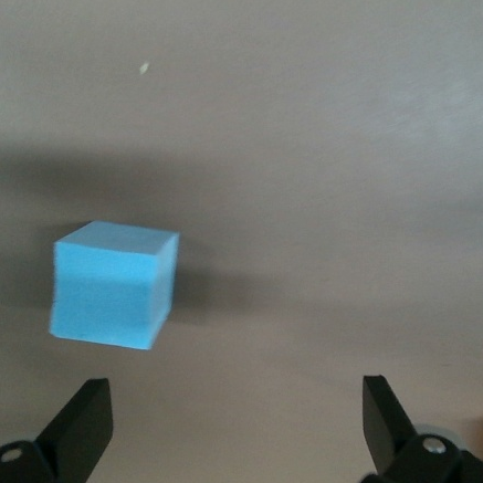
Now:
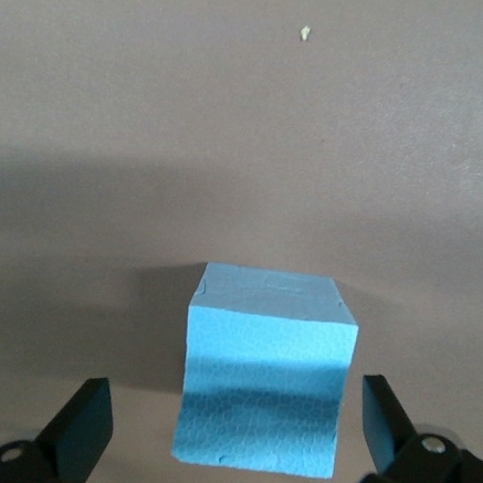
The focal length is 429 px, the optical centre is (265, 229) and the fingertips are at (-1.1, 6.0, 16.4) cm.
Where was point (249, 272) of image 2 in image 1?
[119, 227]
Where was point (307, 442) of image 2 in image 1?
[134, 327]
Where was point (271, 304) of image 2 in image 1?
[114, 243]
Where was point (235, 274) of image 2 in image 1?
[107, 227]
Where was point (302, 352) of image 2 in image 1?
[123, 269]
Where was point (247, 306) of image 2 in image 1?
[95, 243]
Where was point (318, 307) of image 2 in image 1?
[144, 245]
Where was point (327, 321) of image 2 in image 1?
[140, 252]
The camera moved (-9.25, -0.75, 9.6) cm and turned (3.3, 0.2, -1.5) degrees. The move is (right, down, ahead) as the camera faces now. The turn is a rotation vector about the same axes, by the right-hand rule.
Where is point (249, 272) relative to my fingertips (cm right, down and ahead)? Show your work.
Same point in image 1: (119, 227)
Lens distortion: small
With the camera's turn undone = (119, 227) rotated by (-3.3, -0.2, 1.5) degrees = (117, 248)
Disparity in x = 117 − 249 = -132 px
Pixels from centre = 117 − 265 = -148 px
Depth = (focal length × move right − pixels from centre × move ahead) ÷ disparity = (429 × (-9.25) − (-148) × 9.6) ÷ (-132) = (-3968.25 − (-1420.8)) ÷ (-132) = -2547.45 ÷ (-132) = 19.3 cm
Right of the camera = (x − centre x) × depth ÷ focal length = (249 − 265) × 19.3 ÷ 429 = -0.7 cm
Down from the camera = (y − centre y) × depth ÷ focal length = (272 − 229) × 19.3 ÷ 429 = 1.9 cm
Offset = (right, down, depth) − fingertips = (-0.7, 1.9, 19.3) − (-1.1, 6.0, 16.4) = (0.4, -4.1, 2.9) cm
Between the fingers? no
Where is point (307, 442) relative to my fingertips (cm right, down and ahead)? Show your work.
Same point in image 1: (134, 327)
Lens distortion: small
With the camera's turn undone = (134, 327) rotated by (-3.3, -0.2, 1.5) degrees = (128, 350)
Disparity in x = 128 − 307 = -179 px
Pixels from centre = 128 − 265 = -137 px
Depth = (focal length × move right − pixels from centre × move ahead) ÷ disparity = (429 × (-9.25) − (-137) × 9.6) ÷ (-179) = (-3968.25 − (-1315.2)) ÷ (-179) = -2653.05 ÷ (-179) = 14.8 cm
Right of the camera = (x − centre x) × depth ÷ focal length = (307 − 265) × 14.8 ÷ 429 = 1.4 cm
Down from the camera = (y − centre y) × depth ÷ focal length = (442 − 229) × 14.8 ÷ 429 = 7.3 cm
Offset = (right, down, depth) − fingertips = (1.4, 7.3, 14.8) − (-1.1, 6.0, 16.4) = (2.5, 1.3, -1.6) cm
Between the fingers? maybe
